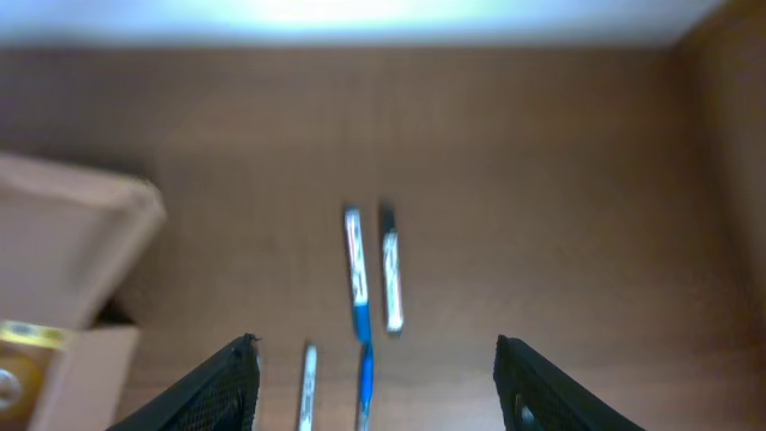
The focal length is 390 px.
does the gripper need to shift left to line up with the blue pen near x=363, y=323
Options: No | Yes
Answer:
Yes
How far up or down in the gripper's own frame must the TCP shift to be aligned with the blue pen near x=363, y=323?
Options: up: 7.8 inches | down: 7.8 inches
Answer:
down: 7.8 inches
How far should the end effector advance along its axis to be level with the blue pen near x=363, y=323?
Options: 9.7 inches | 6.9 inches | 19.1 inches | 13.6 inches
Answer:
9.7 inches
